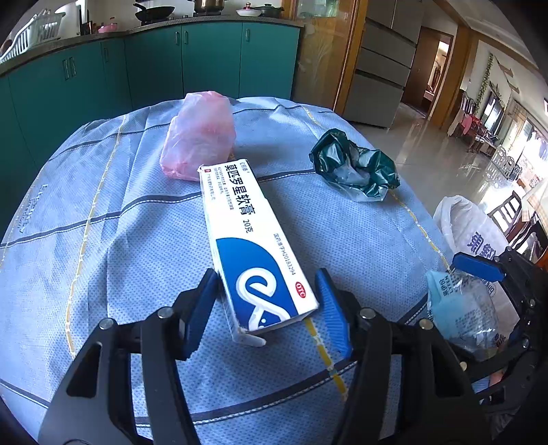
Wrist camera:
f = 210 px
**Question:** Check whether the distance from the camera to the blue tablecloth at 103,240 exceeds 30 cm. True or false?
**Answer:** False.

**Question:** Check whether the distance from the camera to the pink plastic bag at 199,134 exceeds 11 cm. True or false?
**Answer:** True.

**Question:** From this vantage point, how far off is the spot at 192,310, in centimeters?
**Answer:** The spot at 192,310 sits about 7.9 cm away.

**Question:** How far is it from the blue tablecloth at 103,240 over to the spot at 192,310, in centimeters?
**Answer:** Best guess: 11.5 cm.

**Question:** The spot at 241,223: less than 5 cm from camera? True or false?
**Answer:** False.

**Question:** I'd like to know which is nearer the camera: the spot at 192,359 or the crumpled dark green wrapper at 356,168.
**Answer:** the spot at 192,359

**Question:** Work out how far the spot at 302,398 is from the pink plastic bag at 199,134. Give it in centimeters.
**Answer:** I'd say 19.8 cm.

